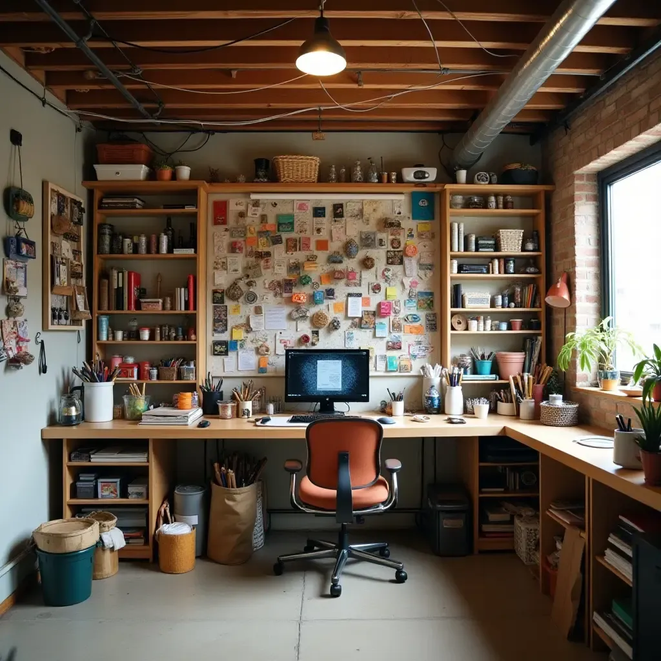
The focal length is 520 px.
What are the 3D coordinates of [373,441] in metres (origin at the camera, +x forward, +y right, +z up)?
(2.86, 0.23, -0.61)

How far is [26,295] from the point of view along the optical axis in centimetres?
299

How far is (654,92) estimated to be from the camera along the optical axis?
2689mm

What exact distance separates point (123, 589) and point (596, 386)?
3.19m

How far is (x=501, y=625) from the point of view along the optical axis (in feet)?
8.52

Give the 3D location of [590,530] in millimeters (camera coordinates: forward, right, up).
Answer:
(2428, 1209, -933)

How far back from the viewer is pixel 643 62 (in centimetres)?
278

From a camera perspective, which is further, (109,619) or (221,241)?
(221,241)

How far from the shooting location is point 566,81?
3188 mm

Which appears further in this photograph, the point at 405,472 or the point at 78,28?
the point at 405,472

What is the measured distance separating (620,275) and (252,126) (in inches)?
111

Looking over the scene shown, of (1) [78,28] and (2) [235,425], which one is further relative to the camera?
(2) [235,425]

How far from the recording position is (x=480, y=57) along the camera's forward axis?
118 inches

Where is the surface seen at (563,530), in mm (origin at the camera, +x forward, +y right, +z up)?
(2936, 1309, -1124)

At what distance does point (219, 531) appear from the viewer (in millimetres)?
3312

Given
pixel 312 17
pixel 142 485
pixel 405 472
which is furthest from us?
pixel 405 472

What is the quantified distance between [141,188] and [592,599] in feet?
12.3

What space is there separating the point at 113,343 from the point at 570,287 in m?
3.30

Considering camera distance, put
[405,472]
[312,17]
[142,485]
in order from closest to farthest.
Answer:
[312,17] < [142,485] < [405,472]

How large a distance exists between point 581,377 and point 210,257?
9.09 feet

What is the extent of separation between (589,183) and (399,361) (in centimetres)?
179

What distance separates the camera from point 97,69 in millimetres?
3072

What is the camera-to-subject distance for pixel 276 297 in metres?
3.94
